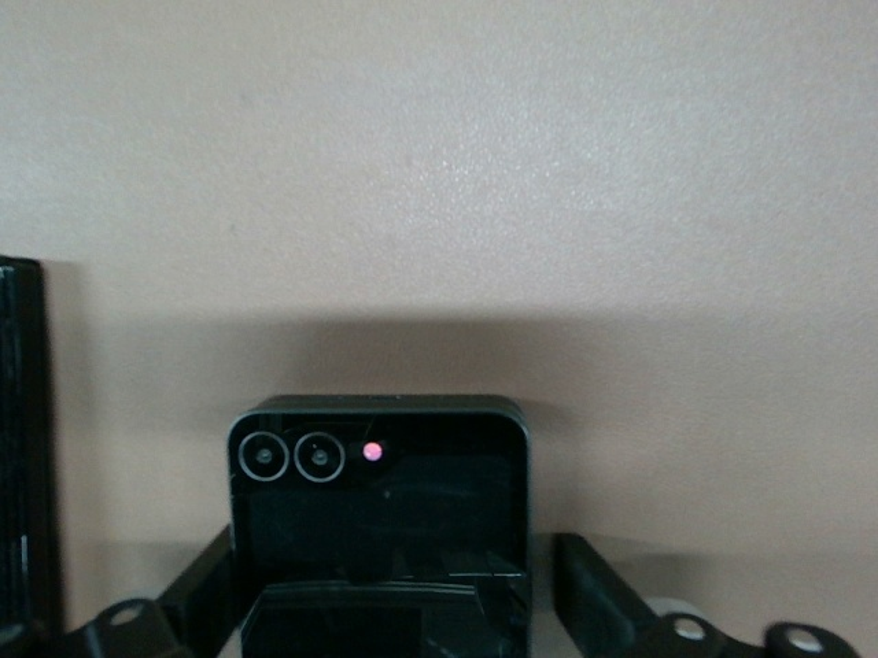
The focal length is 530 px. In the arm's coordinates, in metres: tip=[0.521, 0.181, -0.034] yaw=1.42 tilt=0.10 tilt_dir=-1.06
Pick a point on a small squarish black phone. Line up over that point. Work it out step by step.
Small squarish black phone: pixel (382, 492)
Where the gripper would land: (409, 535)
Offset right in the image ≈ 0.000 m
Offset up in the image ≈ 0.031 m
Image right, in the arm's axes = (cos(yaw), sin(yaw)) = (cos(1.42), sin(1.42)) = (0.150, 0.989)
Image up, in the arm's axes = (-sin(yaw), cos(yaw)) = (-0.989, 0.150)
Move = offset right · image right + offset up · image up = 0.000 · (0.150, 0.989) + 0.031 · (-0.989, 0.150) = (-0.031, 0.005) m
New position = tip + move = (0.521, 0.181) + (-0.031, 0.005) = (0.490, 0.186) m
Distance to move = √((-0.031)² + 0.005²) = 0.031 m
Lined up before moving (within 0.02 m)? 0.031 ≥ 0.02, so no
